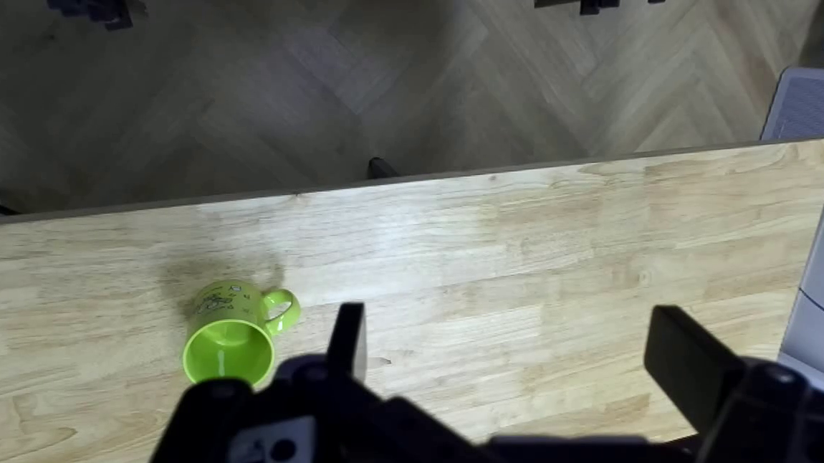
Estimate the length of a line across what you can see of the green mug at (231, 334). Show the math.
Physical span ≈ 9.1 cm
Edges: (188, 326), (272, 342)
Apparent span = √((272 - 188)² + (342 - 326)²) = 86 px
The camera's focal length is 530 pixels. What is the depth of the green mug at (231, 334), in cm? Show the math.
Depth = focal length × physical span / apparent span = 530 × 9.1 / 86 = 56.1 cm
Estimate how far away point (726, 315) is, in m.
0.840
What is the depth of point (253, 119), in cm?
117.2
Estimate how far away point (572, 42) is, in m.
1.312
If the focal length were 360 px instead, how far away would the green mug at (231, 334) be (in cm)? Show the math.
Depth = focal length × physical span / apparent span = 360 × 9.1 / 86 = 38.1 cm
